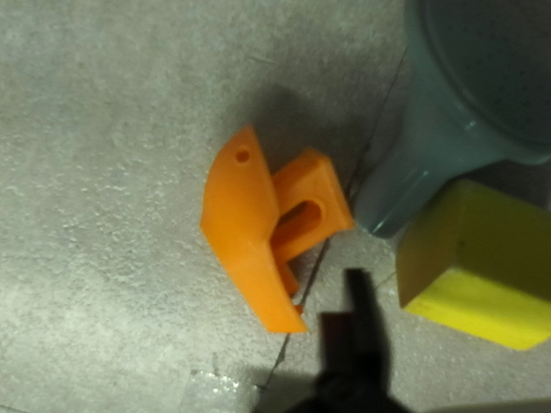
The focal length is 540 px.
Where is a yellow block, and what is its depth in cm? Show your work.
Location: (498, 261)
Endpoints: (470, 334), (519, 200)
Span in the image = √((519 - 470)² + (334 - 200)²) = 143 px
Actual span ≈ 3.9 cm
Depth = focal length · actual span / span in the image = 540 · 3.9 / 143 = 14.7 cm
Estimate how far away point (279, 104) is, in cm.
16.0
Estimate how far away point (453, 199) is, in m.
0.144
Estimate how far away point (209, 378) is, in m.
0.193
